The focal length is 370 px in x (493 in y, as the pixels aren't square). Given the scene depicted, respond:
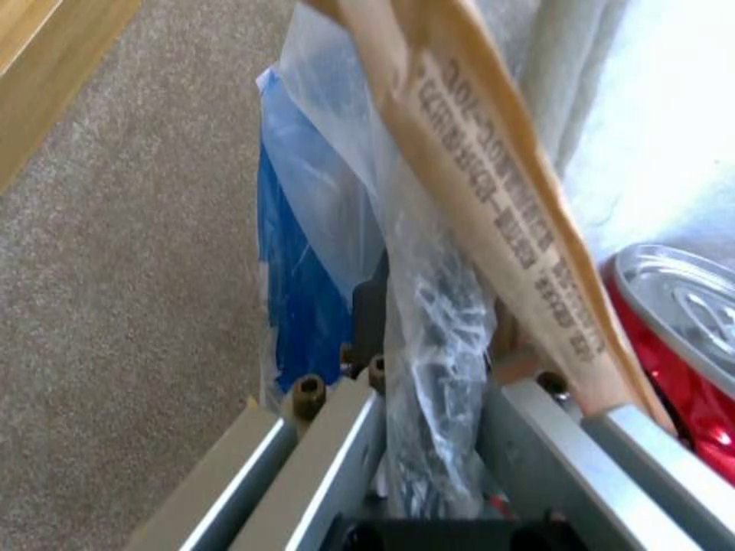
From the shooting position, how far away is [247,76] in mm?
413

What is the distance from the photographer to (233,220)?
39.7cm

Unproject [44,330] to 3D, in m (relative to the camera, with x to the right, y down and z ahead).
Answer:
(-0.271, 0.032, 0.310)

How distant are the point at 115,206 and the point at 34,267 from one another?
0.235 feet

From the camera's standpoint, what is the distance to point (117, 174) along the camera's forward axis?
13.60 inches

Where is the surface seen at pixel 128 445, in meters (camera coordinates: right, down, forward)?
(-0.213, 0.111, 0.331)

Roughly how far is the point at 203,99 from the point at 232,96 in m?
0.030

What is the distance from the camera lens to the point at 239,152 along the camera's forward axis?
0.403 metres

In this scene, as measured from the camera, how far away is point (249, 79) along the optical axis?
414 mm

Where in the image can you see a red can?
[674, 360]

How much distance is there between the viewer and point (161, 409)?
34.8 cm

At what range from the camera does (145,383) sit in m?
0.342

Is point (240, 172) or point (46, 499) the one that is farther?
point (240, 172)

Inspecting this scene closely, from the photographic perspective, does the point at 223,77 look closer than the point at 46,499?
No

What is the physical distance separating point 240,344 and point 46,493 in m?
0.177

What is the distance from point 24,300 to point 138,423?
11.9 centimetres

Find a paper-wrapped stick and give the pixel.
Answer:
[491, 184]

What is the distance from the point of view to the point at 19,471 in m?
0.296
